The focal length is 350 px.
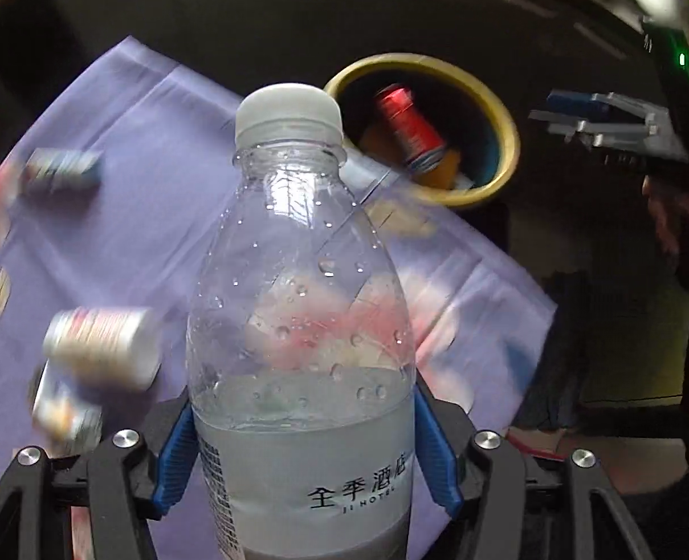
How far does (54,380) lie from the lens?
0.633 ft

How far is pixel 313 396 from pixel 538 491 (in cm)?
6.4

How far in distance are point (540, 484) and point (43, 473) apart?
0.125 metres

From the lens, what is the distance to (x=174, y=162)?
28.3cm

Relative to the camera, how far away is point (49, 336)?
0.609 ft

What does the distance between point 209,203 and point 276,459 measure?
0.810ft

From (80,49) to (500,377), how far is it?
1.284m

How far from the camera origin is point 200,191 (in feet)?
0.905

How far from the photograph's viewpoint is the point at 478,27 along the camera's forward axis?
522 millimetres

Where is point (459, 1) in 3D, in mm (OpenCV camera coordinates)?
(233, -517, 480)

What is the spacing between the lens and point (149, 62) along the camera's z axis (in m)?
0.307

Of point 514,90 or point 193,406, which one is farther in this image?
point 514,90

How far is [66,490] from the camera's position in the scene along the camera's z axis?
0.176 feet

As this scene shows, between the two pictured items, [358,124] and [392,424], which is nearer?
[392,424]

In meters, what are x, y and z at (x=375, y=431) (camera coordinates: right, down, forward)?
(0.008, 0.036, 0.079)

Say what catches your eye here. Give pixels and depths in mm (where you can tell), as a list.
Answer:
- bin [502, 133]: 376 mm
- purple floral tablecloth [137, 230]: 262 mm
- clear water bottle [304, 344]

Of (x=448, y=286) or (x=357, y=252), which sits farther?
(x=448, y=286)

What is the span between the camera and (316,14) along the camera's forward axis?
1.916 ft
